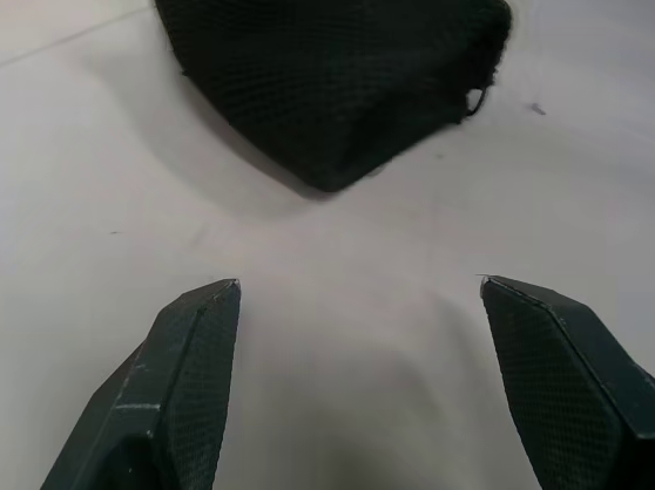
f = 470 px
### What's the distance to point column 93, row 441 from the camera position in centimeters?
5.6 cm

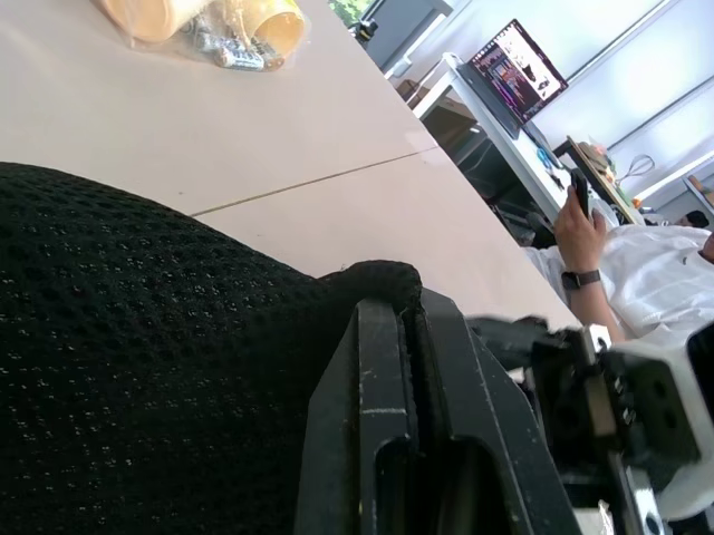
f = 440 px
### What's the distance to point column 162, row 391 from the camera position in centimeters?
10.0 cm

